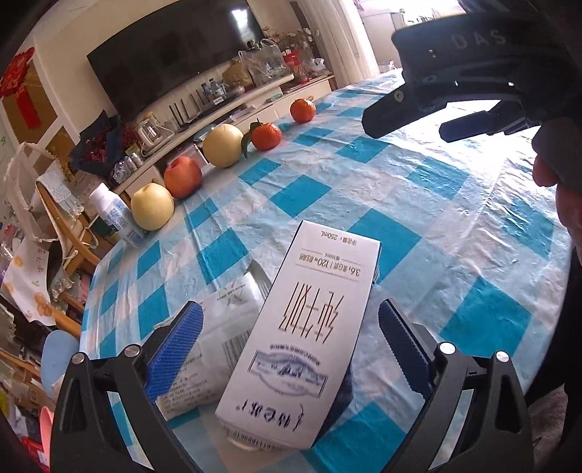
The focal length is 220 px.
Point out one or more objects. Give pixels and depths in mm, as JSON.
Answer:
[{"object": "grey printed pouch", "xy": [215, 349], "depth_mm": 134}, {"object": "white milk carton", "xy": [302, 335], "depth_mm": 106}, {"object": "blue checked tablecloth", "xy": [418, 189], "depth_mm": 190}]

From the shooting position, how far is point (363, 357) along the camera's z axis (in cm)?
12.0

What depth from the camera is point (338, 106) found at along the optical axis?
1.374ft

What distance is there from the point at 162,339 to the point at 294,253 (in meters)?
0.09

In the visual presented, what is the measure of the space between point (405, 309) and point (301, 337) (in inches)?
2.89

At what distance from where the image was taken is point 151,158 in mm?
1078

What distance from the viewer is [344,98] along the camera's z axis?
0.45 meters

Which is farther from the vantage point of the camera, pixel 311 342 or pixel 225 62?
pixel 225 62

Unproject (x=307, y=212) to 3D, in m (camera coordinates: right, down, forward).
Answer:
(0.015, -0.029, 0.227)

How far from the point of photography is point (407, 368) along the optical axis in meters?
0.07

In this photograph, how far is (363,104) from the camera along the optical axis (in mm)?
381

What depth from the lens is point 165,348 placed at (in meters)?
0.07

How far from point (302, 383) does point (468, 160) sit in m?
0.28

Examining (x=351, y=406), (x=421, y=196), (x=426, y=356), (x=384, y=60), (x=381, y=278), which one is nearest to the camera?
(x=426, y=356)

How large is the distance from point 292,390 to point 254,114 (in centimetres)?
150.9

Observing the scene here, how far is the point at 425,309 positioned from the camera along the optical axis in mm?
123

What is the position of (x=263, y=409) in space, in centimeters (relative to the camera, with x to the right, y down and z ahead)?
(-1.4, 8.3, 8.6)
